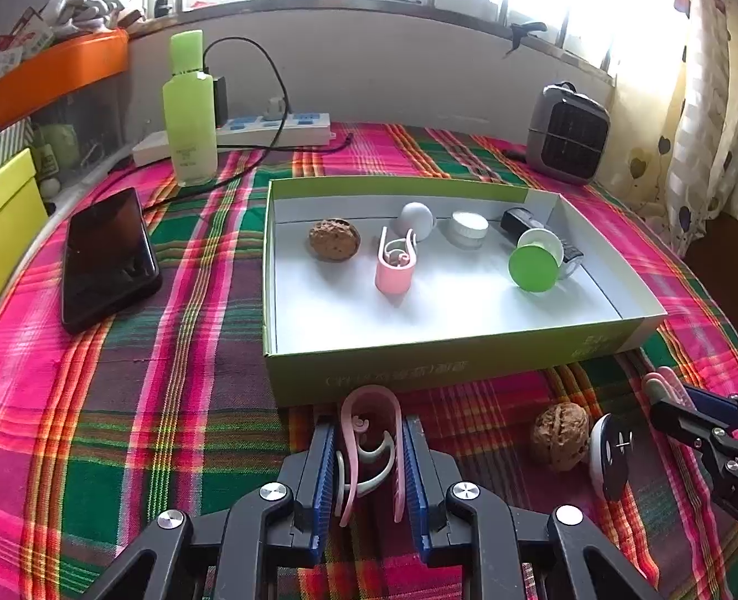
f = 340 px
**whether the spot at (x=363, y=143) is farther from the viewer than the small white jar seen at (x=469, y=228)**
yes

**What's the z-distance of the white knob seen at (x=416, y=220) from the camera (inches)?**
8.6

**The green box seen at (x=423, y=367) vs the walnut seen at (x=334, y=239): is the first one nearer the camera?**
yes

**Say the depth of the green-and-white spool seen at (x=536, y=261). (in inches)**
7.6

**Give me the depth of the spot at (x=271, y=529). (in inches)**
2.5

